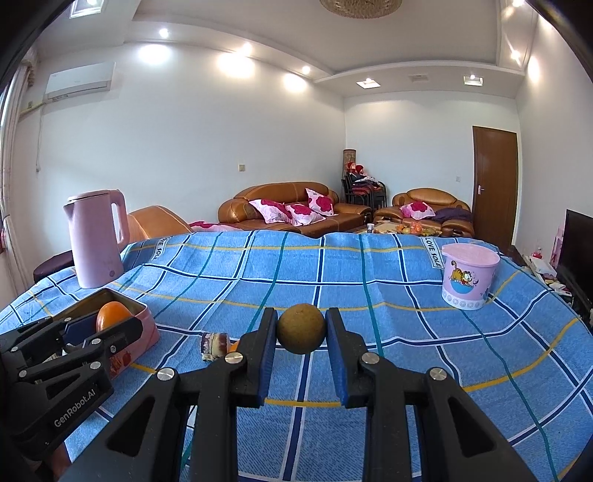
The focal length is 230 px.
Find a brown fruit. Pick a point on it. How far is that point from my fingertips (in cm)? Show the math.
Where the fingertips would meet: pixel (300, 318), depth ≈ 12.9 cm
Brown fruit: pixel (301, 328), depth ≈ 10.8 cm
Ahead = object depth - fingertip depth = 10.8 - 12.9 = -2.1 cm
Right of the fingertips ≈ 0.0 cm
Down from the fingertips ≈ -0.1 cm
Distance = √(ahead² + right² + down²) = √((-2.1)² + 0.0² + (-0.1)²) = 2.1 cm
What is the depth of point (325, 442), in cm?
13.0
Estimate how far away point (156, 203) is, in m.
2.00
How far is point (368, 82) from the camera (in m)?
3.10
